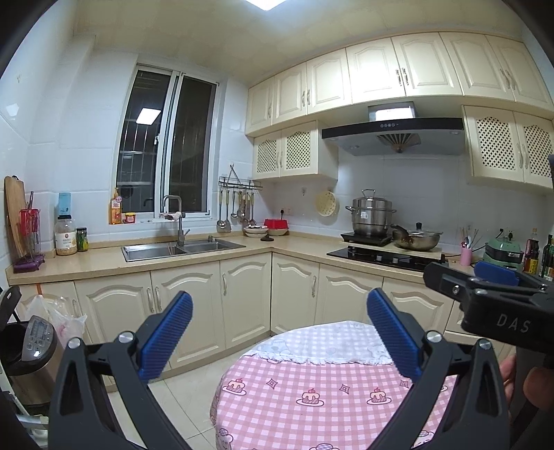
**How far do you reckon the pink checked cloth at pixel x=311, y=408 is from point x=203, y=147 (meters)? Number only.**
1.94

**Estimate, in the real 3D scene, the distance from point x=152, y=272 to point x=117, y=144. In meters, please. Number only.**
1.07

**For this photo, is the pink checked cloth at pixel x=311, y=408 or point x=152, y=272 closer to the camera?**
pink checked cloth at pixel x=311, y=408

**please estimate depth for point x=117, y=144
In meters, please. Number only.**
1.17

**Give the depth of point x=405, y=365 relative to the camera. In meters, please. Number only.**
0.06

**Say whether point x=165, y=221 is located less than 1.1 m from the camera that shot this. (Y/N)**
N

